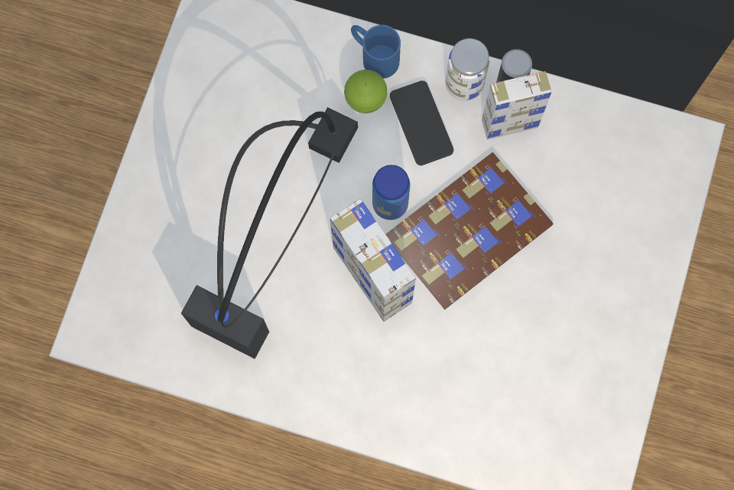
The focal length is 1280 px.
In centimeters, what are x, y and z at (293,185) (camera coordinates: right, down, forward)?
(-13.3, -10.7, 230.8)

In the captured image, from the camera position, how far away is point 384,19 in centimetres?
303.7

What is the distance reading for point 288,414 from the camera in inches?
87.04

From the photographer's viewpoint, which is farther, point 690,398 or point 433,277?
point 690,398

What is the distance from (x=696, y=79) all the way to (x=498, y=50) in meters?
0.464

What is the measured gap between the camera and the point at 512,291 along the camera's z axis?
226.1 centimetres

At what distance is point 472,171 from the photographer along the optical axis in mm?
2301

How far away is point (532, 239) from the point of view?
7.449ft

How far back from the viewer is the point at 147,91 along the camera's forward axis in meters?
2.352

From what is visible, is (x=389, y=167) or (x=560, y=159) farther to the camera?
(x=560, y=159)

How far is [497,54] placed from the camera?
9.950ft

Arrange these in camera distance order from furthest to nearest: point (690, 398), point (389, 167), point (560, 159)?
point (690, 398), point (560, 159), point (389, 167)

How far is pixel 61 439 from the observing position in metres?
2.864

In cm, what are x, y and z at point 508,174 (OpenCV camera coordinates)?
(25.4, -12.5, 229.9)

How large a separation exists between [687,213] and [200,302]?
2.883ft

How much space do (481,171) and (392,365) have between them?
383 mm

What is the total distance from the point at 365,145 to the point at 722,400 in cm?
110.8
